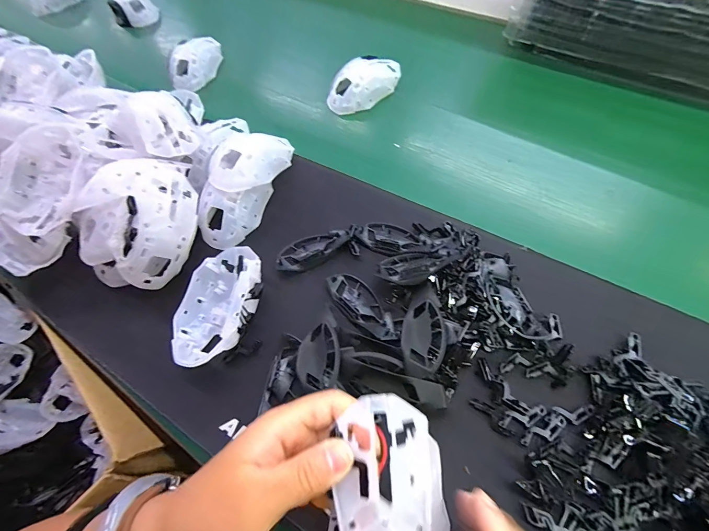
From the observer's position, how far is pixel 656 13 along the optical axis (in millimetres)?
400

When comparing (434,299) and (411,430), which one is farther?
(434,299)

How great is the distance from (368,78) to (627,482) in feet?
1.592

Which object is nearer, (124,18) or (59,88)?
(59,88)

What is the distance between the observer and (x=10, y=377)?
48.4cm

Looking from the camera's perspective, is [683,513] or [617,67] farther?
[617,67]

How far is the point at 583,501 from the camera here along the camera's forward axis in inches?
8.96

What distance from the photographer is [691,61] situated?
419 millimetres

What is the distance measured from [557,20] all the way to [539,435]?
529mm

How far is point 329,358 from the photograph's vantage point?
0.278m

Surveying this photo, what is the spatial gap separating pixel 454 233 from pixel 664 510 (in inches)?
9.68

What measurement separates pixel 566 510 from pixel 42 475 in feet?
2.218

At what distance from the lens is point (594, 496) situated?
227 millimetres

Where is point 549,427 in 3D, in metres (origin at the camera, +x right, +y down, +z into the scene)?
(0.149, 0.123, 0.251)

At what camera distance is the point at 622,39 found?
0.439 m

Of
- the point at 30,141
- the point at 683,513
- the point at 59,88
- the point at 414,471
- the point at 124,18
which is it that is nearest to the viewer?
the point at 414,471

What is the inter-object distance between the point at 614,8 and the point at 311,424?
1.941ft

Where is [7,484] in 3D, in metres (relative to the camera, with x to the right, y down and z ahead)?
(-0.488, 0.308, 0.463)

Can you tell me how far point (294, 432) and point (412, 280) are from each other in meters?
0.162

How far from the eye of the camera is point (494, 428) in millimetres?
256

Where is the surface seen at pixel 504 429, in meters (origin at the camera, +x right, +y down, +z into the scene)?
(0.116, 0.126, 0.253)

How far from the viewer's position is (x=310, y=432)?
19.4 centimetres

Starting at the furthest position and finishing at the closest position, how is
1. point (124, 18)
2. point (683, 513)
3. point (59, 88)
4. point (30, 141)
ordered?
1. point (124, 18)
2. point (59, 88)
3. point (30, 141)
4. point (683, 513)
